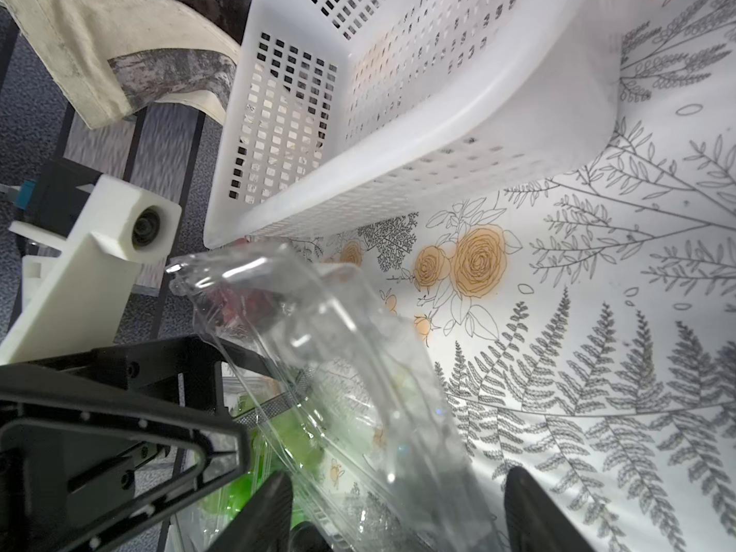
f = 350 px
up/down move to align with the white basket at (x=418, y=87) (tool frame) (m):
up 0.10
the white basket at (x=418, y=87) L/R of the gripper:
right
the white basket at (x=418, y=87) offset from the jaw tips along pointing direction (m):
0.25
